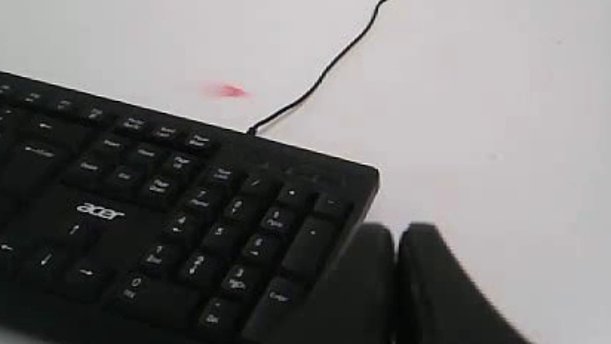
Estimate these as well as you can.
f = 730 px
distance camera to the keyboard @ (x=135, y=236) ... 13.3 inches
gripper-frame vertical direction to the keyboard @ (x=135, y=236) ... down
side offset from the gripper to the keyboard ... 4.5 inches to the left
